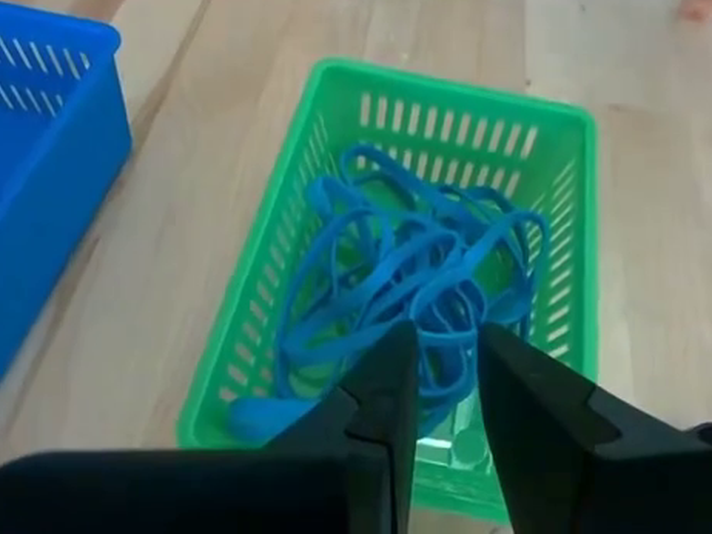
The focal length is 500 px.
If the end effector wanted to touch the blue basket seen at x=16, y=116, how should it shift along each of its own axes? 192 millimetres to the left, then 36 millimetres up, then 147 millimetres forward.
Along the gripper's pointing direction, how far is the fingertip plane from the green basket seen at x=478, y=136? 120 millimetres.
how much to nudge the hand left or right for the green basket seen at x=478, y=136 23 millimetres to the right.
